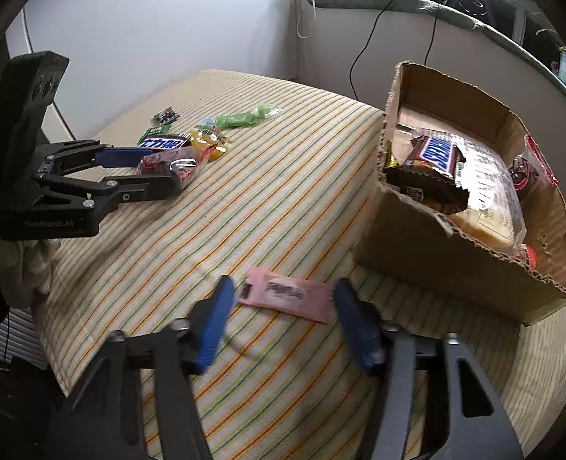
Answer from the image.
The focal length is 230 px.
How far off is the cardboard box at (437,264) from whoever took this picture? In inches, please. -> About 3.4 in.
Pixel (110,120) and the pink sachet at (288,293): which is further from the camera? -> It would be pixel (110,120).
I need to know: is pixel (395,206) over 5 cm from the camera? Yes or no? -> Yes
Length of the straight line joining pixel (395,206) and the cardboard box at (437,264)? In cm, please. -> roughly 3.9 cm
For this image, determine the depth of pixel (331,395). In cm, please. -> Looks like 8.8 cm.
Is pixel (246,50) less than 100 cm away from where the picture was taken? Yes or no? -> Yes
